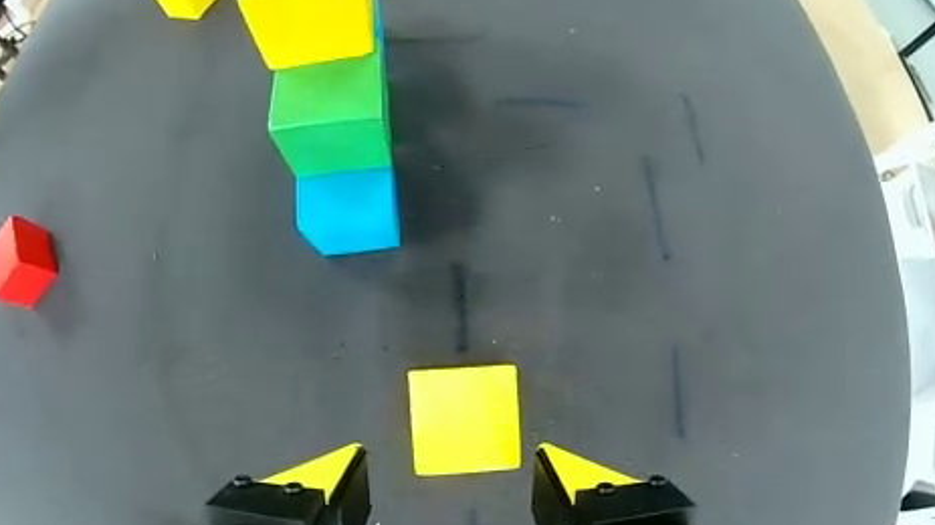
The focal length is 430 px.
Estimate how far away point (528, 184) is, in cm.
15.9
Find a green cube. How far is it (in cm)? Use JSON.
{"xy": [328, 108], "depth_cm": 9.8}
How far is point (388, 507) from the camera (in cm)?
13.6
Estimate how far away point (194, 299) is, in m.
0.144
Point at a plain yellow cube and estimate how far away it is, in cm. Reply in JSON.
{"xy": [463, 406], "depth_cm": 11.4}
